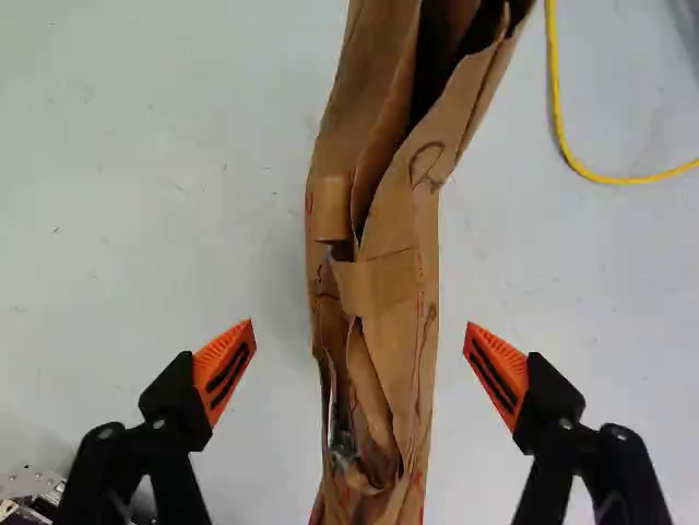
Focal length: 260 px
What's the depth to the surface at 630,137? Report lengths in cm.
The surface at 630,137 sits about 39.2 cm away.
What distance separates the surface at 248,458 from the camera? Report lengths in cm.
The camera is 44.3 cm from the surface at 248,458.
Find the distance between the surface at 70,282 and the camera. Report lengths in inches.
The depth is 14.5 in.
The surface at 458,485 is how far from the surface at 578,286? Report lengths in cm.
Straight line: 41.6 cm.
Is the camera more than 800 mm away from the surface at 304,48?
No.
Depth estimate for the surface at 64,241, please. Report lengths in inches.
Roughly 14.1 in from the viewpoint.
